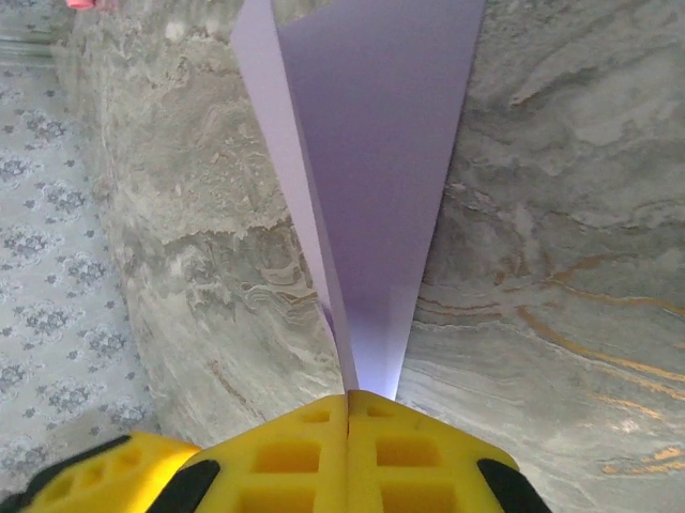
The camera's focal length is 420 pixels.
how far away is point x=666, y=44 from the camera in this shot
Answer in centimeters. Reply in plain English.
=> Its depth is about 8.7 cm.
how much further is point x=112, y=356 than point x=658, y=29 from the cam
Answer in centimeters. Reply in plain English.
=> Point x=112, y=356 is 54.6 cm farther back.
Tell me if point x=442, y=140 is nearer to the camera than 26 cm. Write 1 for yes and 0 for no.
=> 1
Point x=420, y=258: less than 30 cm from camera? Write 1 for yes and 0 for no.
=> 1
